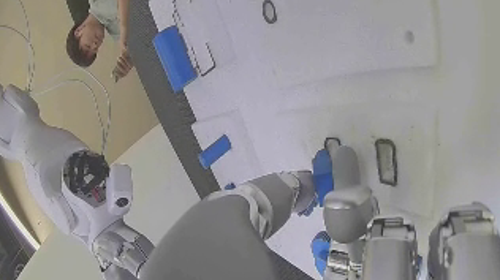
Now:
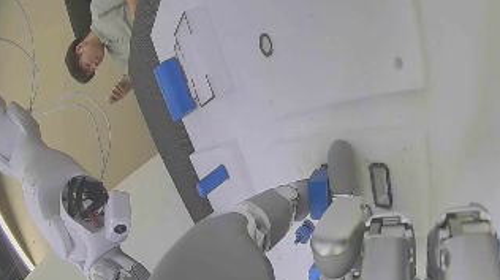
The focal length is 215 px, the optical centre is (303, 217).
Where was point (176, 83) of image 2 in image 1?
[176, 52]
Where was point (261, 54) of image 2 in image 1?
[265, 22]
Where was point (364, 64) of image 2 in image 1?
[373, 36]
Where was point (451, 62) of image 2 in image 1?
[465, 41]
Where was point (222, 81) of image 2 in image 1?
[223, 50]
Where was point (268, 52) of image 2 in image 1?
[271, 20]
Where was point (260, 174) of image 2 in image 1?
[262, 145]
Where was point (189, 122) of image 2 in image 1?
[190, 92]
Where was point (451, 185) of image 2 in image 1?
[459, 168]
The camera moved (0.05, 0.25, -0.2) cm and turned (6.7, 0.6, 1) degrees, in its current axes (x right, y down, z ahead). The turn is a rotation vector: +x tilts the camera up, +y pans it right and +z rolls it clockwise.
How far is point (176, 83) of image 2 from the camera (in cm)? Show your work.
In image 1: (176, 52)
Lens distortion: too large to triangulate
Depth ~ 19.8 cm
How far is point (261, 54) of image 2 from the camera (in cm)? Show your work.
In image 1: (265, 22)
Lens distortion: too large to triangulate
Depth ~ 12.2 cm
